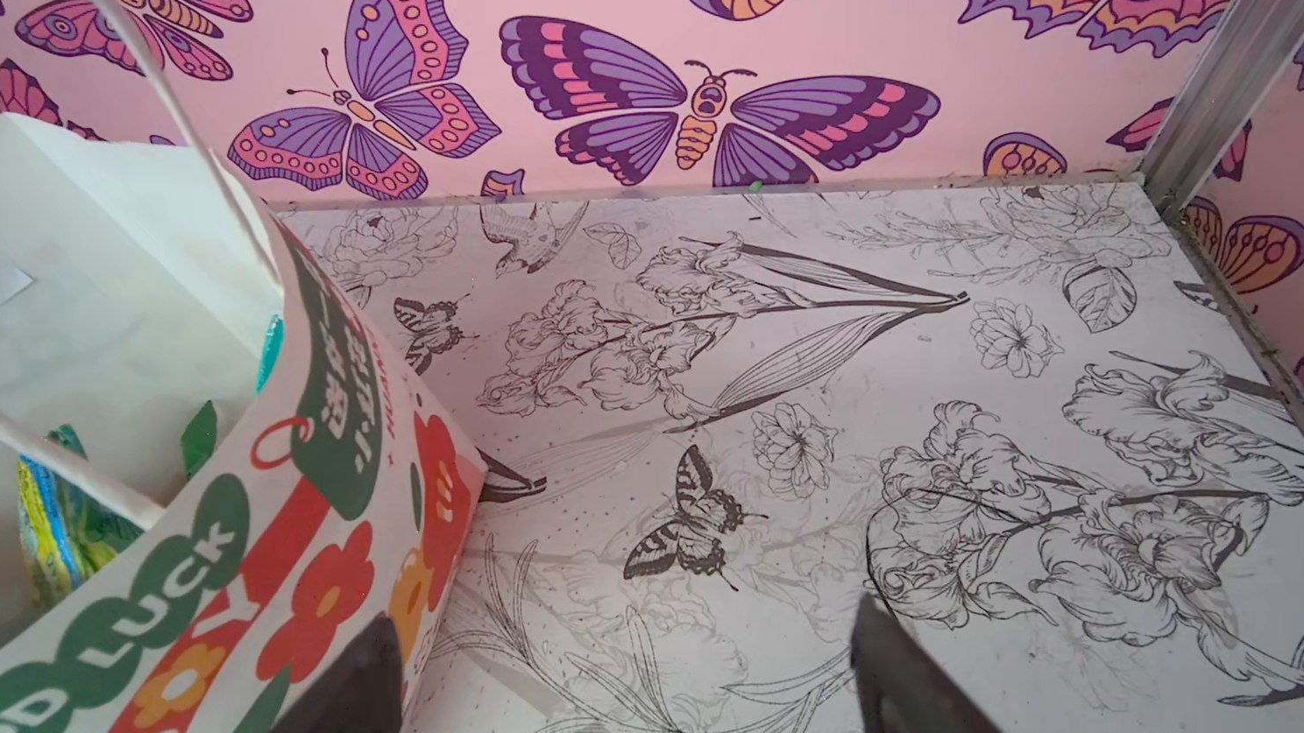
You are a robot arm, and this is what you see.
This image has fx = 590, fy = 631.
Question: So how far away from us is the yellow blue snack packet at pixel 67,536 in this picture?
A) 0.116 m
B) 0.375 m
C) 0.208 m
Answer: C

